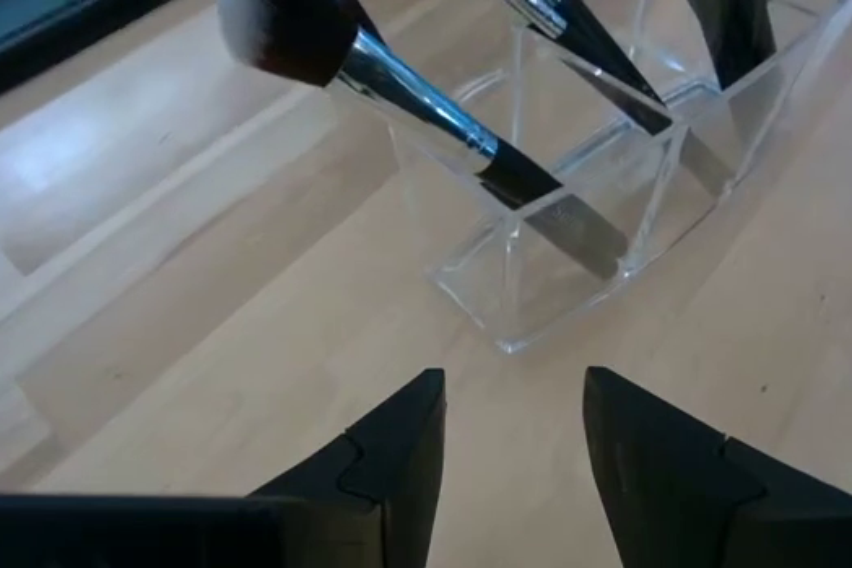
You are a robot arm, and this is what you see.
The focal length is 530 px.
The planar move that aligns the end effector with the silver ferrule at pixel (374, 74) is 2.7 cm to the left and 6.2 cm up.
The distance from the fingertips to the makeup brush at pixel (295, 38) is 8.0 cm.
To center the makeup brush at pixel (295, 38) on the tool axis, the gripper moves 4.0 cm to the left and 6.8 cm up.
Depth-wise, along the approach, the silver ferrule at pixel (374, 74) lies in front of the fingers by 3.0 cm.
